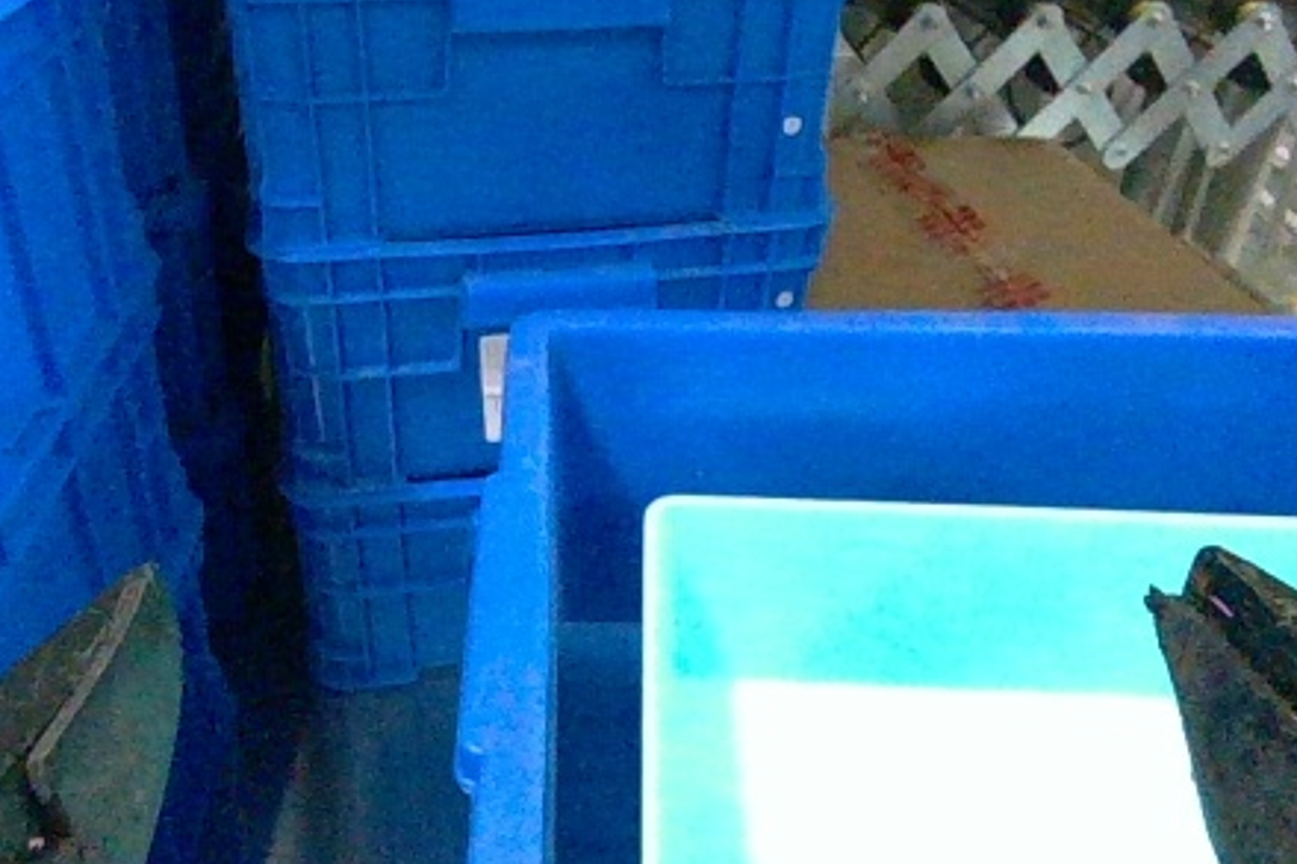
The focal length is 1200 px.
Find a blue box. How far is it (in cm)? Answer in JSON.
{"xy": [502, 81], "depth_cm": 58.2}
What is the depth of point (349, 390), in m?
0.641
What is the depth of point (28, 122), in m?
0.449
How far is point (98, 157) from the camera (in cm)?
52.5
